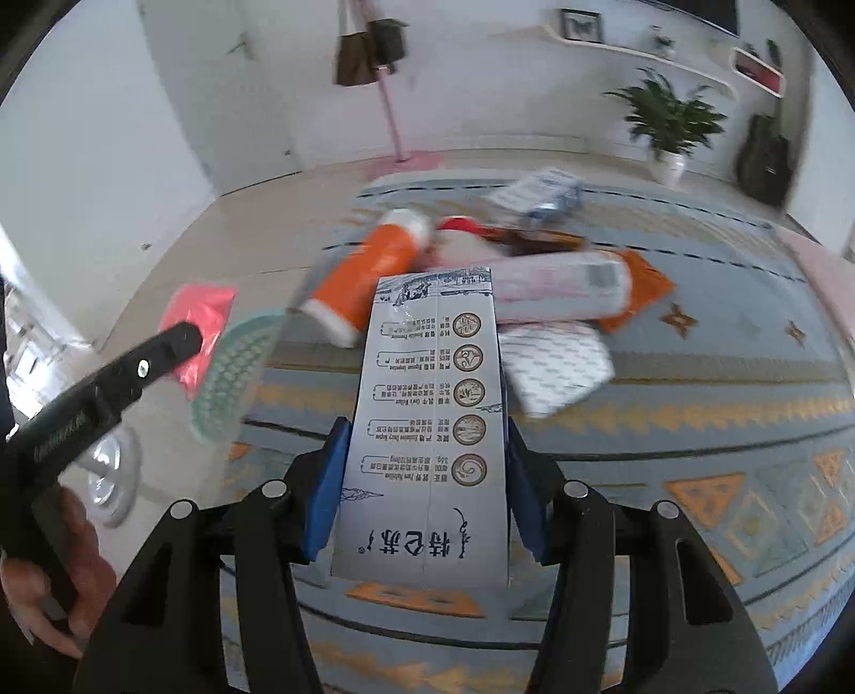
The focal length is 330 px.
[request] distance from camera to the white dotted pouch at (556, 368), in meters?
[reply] 0.208 meters
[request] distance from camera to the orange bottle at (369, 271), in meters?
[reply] 0.250 meters
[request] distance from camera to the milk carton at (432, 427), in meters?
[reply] 0.109 meters
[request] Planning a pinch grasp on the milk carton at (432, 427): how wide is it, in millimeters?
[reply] 54 millimeters
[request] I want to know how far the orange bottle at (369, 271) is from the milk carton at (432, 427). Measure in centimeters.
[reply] 17.2 centimeters
